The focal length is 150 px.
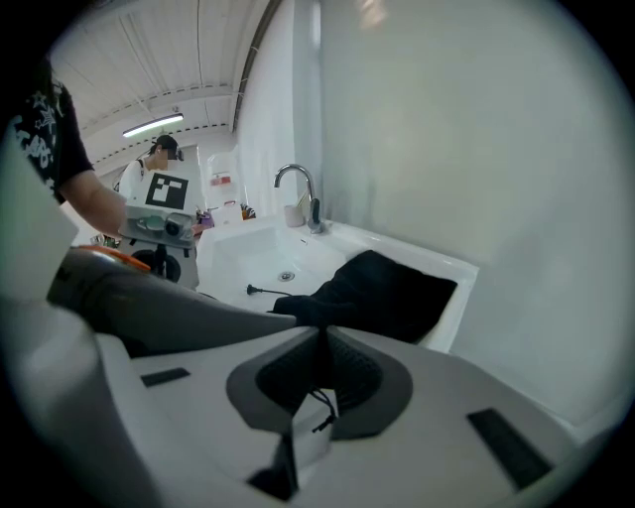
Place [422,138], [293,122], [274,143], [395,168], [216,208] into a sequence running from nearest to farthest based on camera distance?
[422,138], [395,168], [293,122], [274,143], [216,208]

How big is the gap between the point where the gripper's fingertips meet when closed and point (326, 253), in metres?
0.359

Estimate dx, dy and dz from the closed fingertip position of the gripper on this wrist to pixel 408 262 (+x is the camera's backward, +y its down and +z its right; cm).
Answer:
(-22.0, -2.9, 21.3)

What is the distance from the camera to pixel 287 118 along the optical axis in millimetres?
634

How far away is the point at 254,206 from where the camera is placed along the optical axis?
6.757ft

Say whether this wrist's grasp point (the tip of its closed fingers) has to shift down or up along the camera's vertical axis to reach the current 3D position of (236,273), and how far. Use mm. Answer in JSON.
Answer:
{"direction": "down", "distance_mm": 35}

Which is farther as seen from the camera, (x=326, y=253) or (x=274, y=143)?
(x=274, y=143)

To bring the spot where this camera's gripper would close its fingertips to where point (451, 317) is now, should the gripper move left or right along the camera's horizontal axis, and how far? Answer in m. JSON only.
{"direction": "right", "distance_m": 0.208}

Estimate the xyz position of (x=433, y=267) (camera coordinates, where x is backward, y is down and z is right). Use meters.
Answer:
(-0.284, 0.033, 0.245)

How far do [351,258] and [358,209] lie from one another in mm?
316

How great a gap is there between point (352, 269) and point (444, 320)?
0.663 ft

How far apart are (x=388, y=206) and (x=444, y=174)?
217mm

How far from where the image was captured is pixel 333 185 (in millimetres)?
718

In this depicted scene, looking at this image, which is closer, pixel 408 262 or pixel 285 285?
pixel 408 262

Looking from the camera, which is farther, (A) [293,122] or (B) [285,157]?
(B) [285,157]

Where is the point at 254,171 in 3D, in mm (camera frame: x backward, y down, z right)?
(-1551, -955, -785)

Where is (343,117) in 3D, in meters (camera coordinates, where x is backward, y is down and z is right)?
(-0.528, -0.598, 0.099)

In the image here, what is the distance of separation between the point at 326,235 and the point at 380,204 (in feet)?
0.767

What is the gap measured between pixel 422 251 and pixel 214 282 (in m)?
0.568

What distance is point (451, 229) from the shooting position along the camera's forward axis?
34.2 centimetres

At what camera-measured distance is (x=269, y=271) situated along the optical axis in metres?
0.604

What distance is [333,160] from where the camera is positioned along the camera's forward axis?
665mm

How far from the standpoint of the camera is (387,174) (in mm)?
465

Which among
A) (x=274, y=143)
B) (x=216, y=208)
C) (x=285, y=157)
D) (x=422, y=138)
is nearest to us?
(x=422, y=138)

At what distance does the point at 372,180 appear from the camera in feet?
1.719

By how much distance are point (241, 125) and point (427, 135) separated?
3.093 m

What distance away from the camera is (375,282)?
0.938 feet
